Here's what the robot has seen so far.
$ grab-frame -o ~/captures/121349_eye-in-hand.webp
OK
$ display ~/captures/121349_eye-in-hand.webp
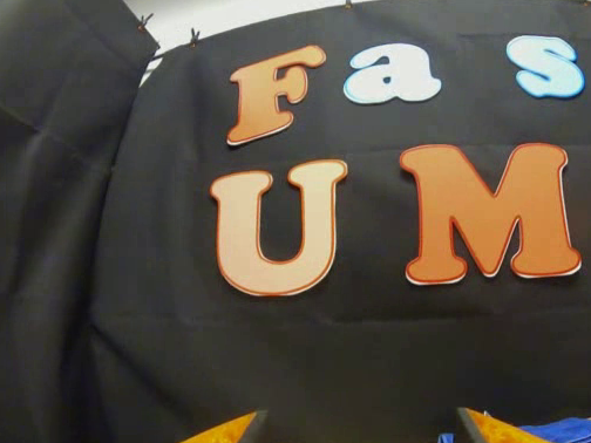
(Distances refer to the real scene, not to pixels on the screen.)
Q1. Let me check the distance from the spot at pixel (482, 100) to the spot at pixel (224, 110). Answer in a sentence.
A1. In the real scene, the spot at pixel (482, 100) and the spot at pixel (224, 110) are separated by 64.4cm, point to point.

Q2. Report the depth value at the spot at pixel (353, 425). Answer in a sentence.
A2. The camera is separated from the spot at pixel (353, 425) by 59.8cm.

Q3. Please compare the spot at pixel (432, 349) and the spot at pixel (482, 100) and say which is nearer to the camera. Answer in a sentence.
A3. Weighing the spot at pixel (432, 349) against the spot at pixel (482, 100) for camera distance, the nearer is the spot at pixel (432, 349).

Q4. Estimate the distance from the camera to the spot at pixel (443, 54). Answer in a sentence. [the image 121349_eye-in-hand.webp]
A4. The camera sees the spot at pixel (443, 54) at a depth of 81.0cm.

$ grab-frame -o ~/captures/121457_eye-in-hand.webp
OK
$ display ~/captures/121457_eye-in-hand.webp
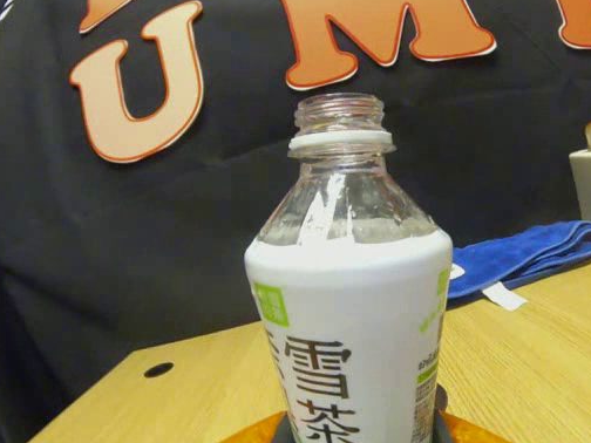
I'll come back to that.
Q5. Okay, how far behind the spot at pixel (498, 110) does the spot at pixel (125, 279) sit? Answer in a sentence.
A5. The spot at pixel (125, 279) is farther from the camera than the spot at pixel (498, 110) by 11.9cm.

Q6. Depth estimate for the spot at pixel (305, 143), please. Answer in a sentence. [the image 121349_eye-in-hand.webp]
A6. Measured from the camera, the spot at pixel (305, 143) is 82.0cm away.

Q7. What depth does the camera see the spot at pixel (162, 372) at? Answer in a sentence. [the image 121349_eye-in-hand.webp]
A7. The depth at the spot at pixel (162, 372) is 71.1cm.

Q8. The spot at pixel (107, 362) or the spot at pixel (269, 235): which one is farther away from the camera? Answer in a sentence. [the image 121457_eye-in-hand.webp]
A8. Looking at the spot at pixel (107, 362) and the spot at pixel (269, 235), the one further back is the spot at pixel (107, 362).

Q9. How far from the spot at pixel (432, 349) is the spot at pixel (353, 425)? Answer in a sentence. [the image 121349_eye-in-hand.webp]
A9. The spot at pixel (353, 425) and the spot at pixel (432, 349) are 22.7cm apart.

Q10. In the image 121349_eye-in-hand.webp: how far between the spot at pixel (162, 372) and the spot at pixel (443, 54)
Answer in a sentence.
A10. distance from the spot at pixel (162, 372) to the spot at pixel (443, 54) is roughly 107.1cm

